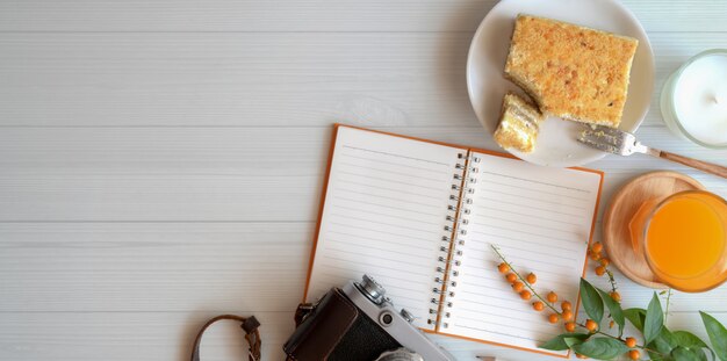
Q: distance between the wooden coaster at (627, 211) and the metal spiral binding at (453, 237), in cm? about 17.7 cm
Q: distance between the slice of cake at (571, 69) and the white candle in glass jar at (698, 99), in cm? about 13.2 cm
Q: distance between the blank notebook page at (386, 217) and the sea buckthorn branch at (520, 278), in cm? about 15.0 cm
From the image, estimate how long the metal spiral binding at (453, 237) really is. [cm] about 17.4 cm
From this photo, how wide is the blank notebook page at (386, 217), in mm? about 131 mm
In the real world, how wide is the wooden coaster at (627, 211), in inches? about 4.1 in
